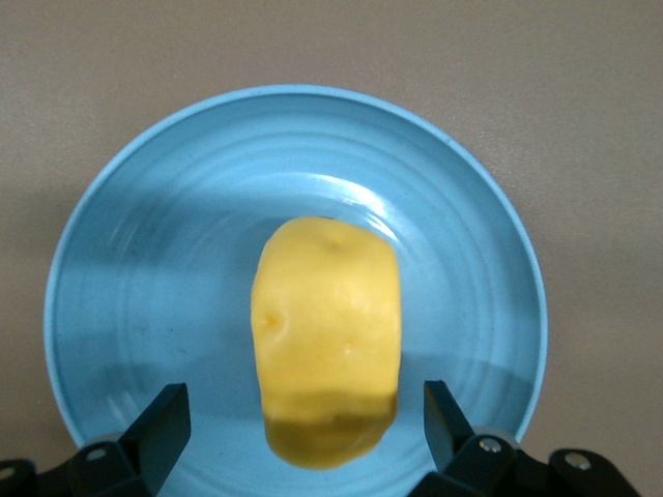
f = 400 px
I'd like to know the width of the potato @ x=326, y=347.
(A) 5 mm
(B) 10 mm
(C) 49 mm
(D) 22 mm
C
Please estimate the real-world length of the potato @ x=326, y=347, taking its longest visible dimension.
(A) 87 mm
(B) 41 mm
A
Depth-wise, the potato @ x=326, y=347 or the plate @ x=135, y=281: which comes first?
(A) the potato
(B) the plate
A
